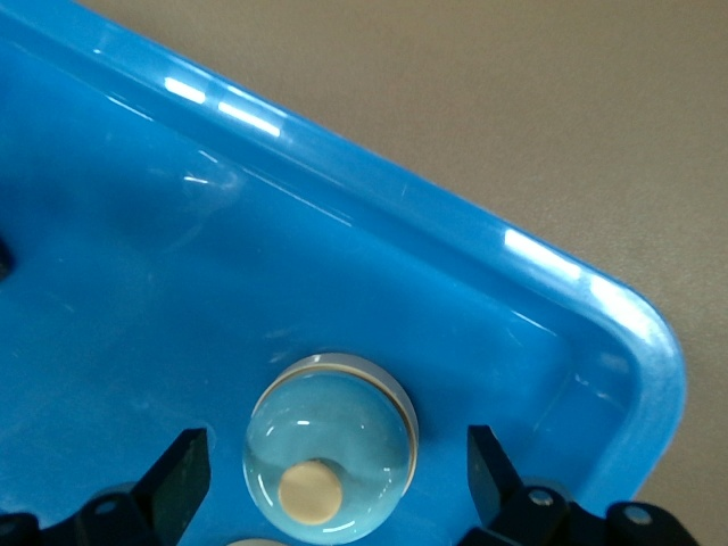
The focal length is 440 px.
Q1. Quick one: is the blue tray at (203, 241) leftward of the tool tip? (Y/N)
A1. Y

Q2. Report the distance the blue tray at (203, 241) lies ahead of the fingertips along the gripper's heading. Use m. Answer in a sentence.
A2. It's 0.018 m.

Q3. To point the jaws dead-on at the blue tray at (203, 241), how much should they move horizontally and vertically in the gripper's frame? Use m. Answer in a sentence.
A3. It's 0.053 m left and 0.071 m up in the gripper's frame.

